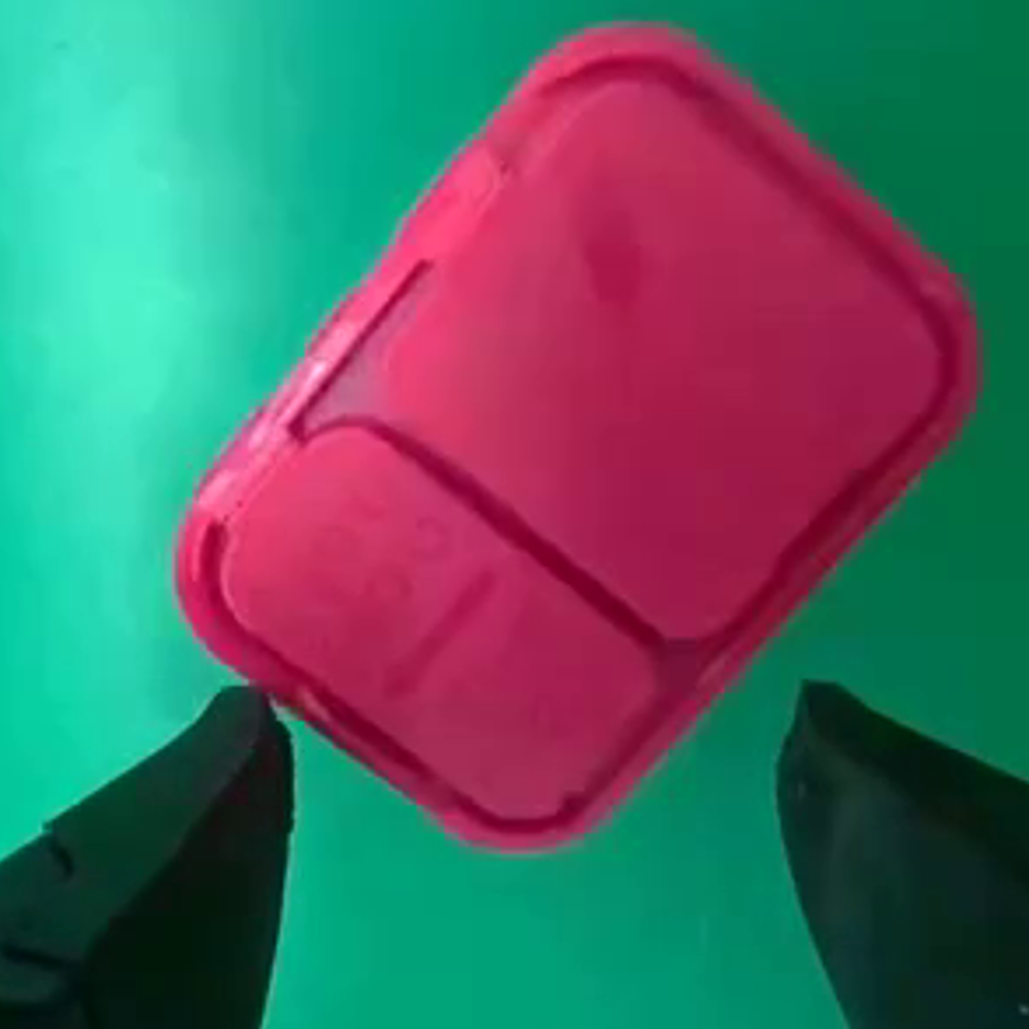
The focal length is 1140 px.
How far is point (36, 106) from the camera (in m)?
0.164
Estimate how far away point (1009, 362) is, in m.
0.173
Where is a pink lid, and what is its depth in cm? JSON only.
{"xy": [631, 386], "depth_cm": 8.9}
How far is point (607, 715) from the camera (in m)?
0.094
